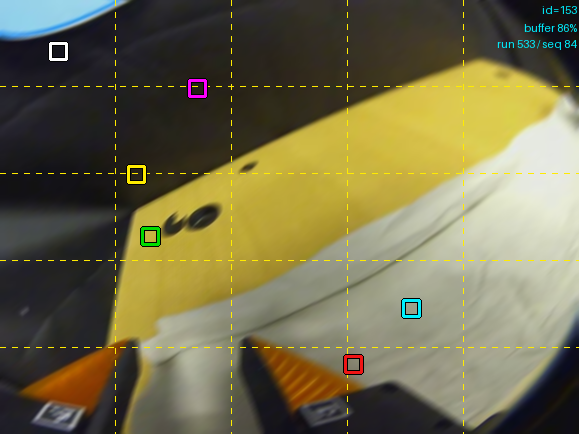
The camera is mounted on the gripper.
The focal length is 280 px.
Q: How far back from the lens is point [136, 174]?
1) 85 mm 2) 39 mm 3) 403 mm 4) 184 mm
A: 3)
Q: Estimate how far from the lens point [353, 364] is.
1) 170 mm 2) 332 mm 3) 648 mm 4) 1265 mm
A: 1)
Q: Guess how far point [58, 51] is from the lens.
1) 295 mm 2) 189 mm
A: 2)
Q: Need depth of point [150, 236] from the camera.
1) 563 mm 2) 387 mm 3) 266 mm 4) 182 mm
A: 2)
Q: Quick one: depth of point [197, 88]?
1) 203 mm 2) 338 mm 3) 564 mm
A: 2)
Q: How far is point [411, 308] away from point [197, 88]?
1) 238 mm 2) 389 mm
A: 2)
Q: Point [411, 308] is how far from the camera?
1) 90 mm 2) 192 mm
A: 2)
